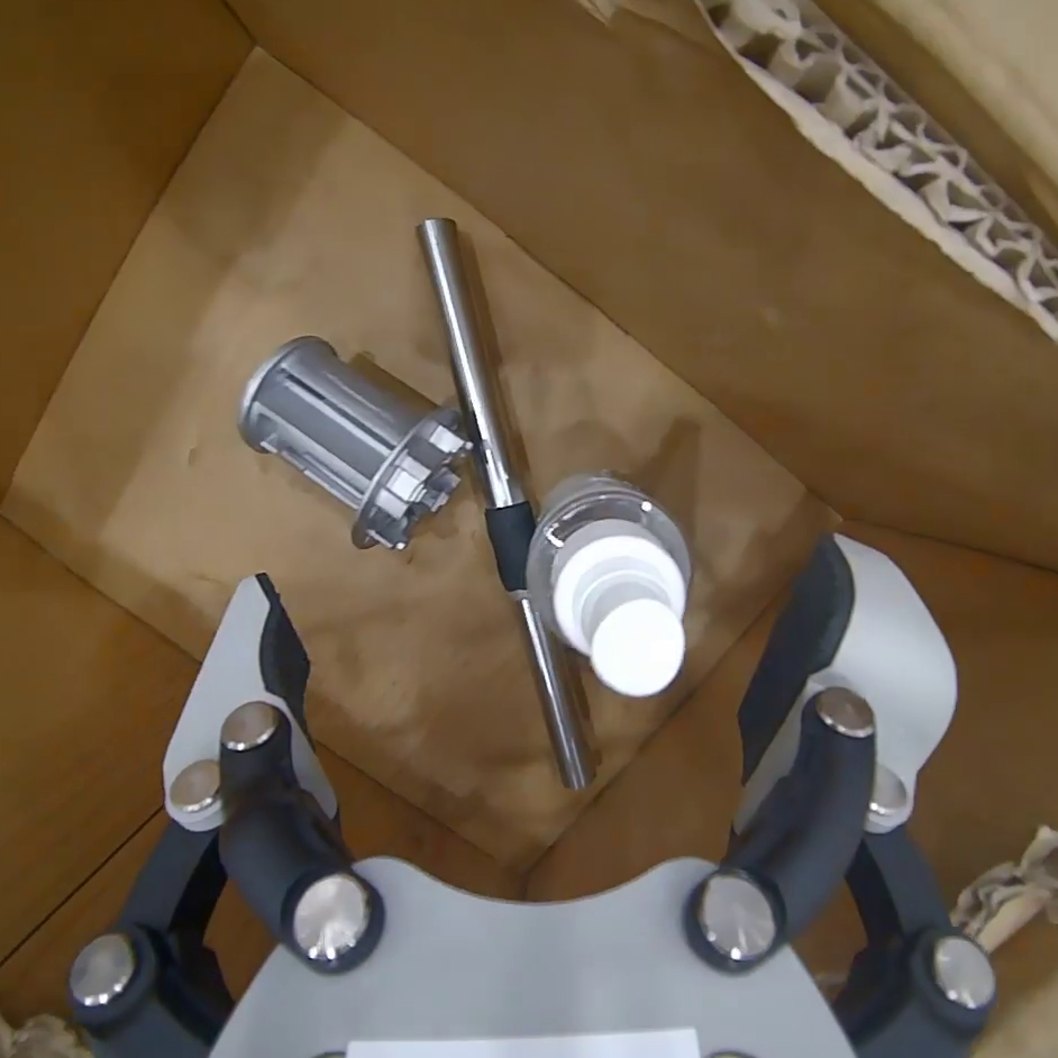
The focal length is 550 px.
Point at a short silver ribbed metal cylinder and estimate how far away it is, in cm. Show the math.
Pixel: (383, 458)
Edge pixels: (273, 355), (439, 507)
Apparent size = √((439 - 273)² + (507 - 355)²) = 225 px
True size ≈ 7.5 cm
Depth = focal length × true size / apparent size = 550 × 7.5 / 225 = 18.3 cm
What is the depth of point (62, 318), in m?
0.190
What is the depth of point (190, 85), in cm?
17.6
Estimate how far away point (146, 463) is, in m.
0.216
